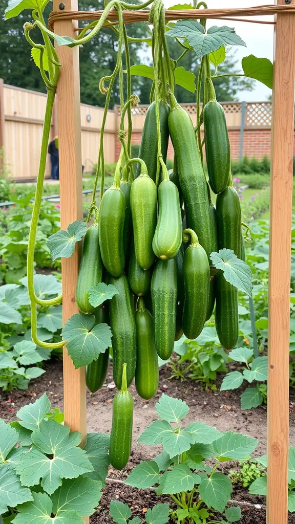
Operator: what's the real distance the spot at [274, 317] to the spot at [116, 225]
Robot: I'd say 42cm.
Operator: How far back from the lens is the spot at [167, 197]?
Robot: Roughly 146cm.
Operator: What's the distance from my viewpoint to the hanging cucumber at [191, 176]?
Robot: Around 150cm.
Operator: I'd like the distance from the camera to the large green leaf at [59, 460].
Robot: 157cm.
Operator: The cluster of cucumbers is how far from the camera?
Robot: I'd estimate 142cm.
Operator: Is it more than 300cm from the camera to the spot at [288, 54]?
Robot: nope
